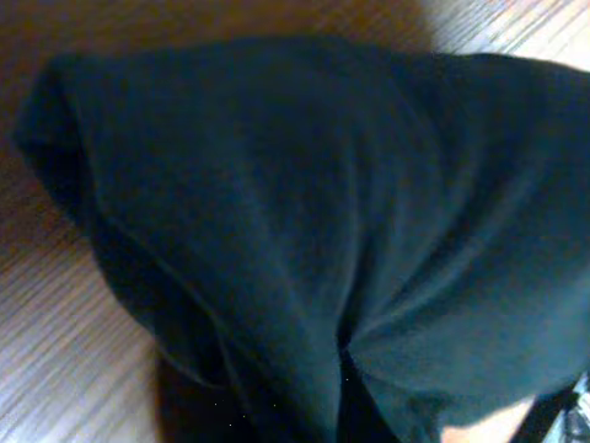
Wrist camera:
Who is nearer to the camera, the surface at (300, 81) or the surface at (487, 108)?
The surface at (300, 81)
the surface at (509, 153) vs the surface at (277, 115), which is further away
The surface at (509, 153)
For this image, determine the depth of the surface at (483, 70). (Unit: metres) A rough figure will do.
Approximately 0.12 meters
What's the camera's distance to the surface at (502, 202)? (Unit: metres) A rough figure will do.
Approximately 0.11 meters
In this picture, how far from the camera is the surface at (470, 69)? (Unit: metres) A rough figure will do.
Approximately 0.12 meters
